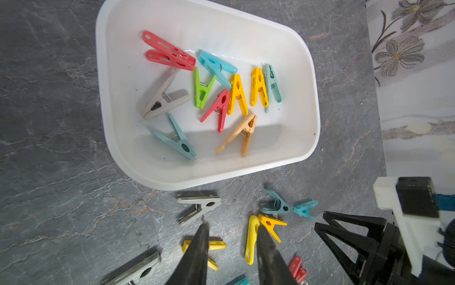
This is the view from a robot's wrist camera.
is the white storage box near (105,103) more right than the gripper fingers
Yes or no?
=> no
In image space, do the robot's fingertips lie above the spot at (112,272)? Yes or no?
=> yes
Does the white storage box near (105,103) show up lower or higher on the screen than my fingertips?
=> higher
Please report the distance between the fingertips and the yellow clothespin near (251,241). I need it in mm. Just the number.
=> 22
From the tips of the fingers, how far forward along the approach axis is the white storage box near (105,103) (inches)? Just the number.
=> 2.0
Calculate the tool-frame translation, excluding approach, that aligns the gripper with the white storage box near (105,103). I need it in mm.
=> 91 left and 59 up
